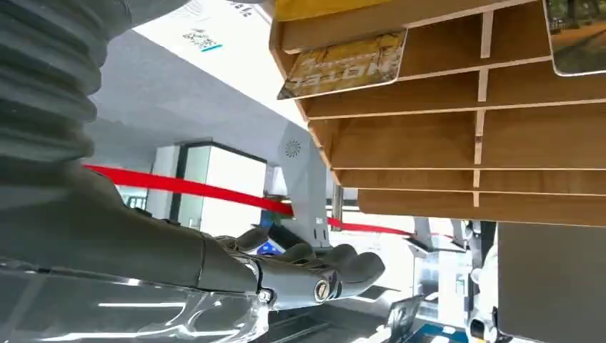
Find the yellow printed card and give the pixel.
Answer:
(344, 64)

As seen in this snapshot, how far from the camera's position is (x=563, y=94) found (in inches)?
5.62

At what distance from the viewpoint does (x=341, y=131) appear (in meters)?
0.241

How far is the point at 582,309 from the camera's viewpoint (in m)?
0.267

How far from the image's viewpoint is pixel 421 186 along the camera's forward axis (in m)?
0.227

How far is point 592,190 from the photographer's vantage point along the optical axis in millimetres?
185

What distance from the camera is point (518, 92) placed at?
0.496 ft

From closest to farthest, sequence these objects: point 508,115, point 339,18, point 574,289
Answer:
point 339,18 → point 508,115 → point 574,289

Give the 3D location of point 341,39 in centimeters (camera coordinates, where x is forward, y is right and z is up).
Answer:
(14.8, 1.8, 6.4)

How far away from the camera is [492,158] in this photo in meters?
0.190

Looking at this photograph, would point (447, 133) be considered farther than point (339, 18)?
Yes

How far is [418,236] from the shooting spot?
9.363ft

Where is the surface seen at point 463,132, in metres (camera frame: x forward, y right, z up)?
(0.202, 0.105, 0.027)

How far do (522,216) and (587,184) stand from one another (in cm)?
4.6

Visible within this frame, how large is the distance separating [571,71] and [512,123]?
0.354 ft

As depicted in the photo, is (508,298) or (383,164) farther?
(508,298)

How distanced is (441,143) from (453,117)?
0.79 inches

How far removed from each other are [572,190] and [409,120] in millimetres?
107
